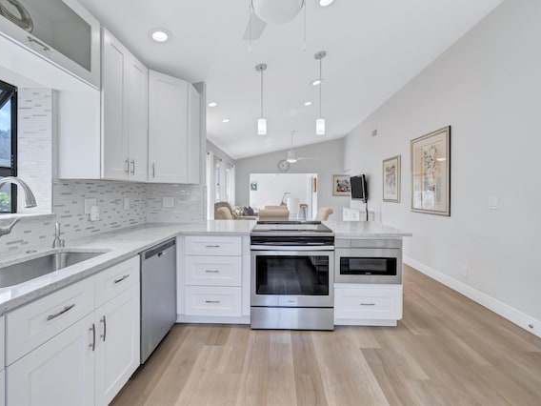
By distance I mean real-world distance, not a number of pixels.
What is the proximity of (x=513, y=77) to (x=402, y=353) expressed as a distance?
263 cm

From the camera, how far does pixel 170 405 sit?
5.09 feet

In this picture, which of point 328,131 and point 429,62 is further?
point 328,131

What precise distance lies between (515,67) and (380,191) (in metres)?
3.46

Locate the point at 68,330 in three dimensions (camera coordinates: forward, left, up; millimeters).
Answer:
(1154, 827, -519)

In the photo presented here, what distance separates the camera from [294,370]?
6.16ft

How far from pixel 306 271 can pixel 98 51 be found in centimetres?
217

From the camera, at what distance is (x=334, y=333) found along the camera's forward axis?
2.38m

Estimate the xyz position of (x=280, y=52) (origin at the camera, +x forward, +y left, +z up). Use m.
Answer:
(2.99, -0.10, 1.58)

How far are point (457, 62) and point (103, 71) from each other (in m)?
3.74

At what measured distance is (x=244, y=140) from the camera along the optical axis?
728 centimetres

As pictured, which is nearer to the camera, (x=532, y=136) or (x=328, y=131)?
(x=532, y=136)

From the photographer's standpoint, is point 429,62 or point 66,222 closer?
point 66,222

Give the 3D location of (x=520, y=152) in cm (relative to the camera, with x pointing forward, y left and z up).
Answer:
(256, -223, 45)

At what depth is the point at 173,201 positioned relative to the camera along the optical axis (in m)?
3.06

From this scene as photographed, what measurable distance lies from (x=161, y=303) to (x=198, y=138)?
66.8 inches

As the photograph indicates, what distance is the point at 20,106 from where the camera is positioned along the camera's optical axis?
5.88 ft

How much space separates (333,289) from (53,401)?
1891mm

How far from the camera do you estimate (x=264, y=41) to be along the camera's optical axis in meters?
2.70

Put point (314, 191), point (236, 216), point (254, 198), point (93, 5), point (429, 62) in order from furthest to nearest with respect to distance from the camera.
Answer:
point (254, 198)
point (314, 191)
point (236, 216)
point (429, 62)
point (93, 5)

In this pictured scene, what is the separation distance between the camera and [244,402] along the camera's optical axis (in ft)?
5.20

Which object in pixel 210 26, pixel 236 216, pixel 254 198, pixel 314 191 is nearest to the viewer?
pixel 210 26

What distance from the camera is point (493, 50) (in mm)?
2857
